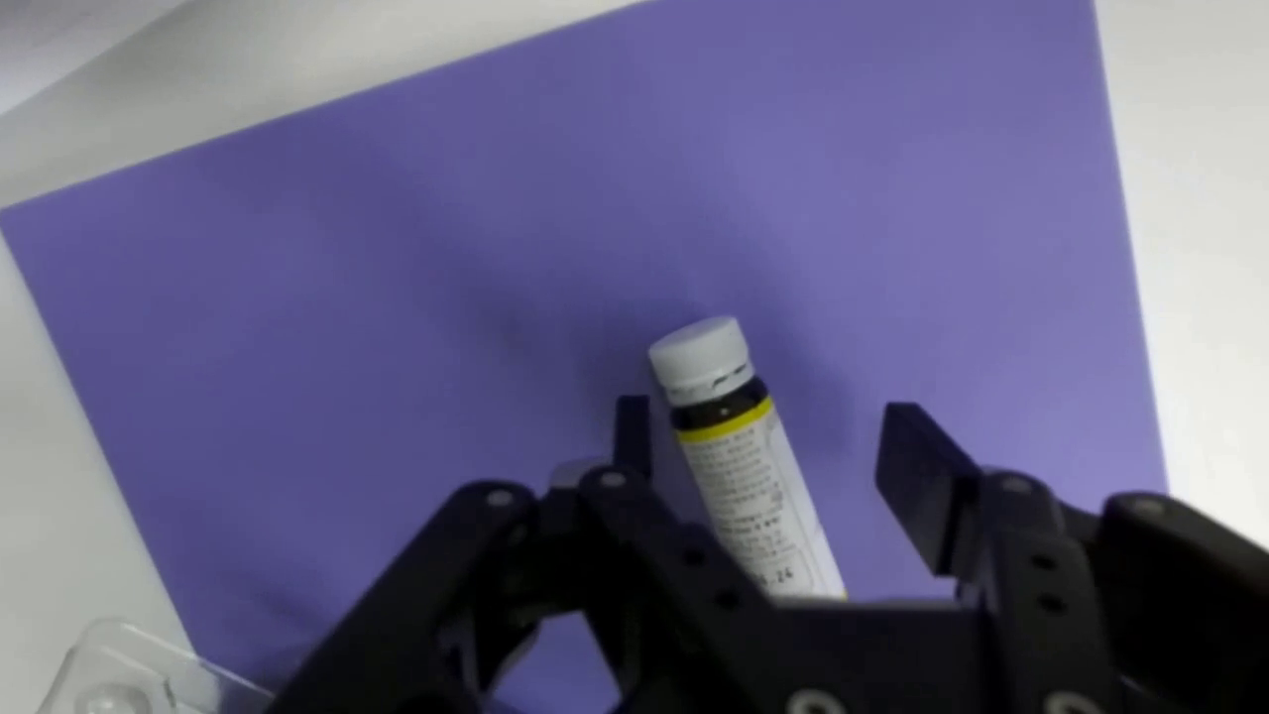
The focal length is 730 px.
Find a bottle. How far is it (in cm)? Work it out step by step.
Location: (758, 495)
Edge pixels: (699, 489), (792, 452)
Size in the image = √((792 − 699)² + (489 − 452)²) = 100 px
Physical size ≈ 2.3 cm
Distance from the camera = focal length × physical size ÷ size in the image = 730 × 2.3 ÷ 100 = 16.8 cm
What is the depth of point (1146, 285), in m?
0.176
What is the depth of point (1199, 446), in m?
0.184
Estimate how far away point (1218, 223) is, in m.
0.173
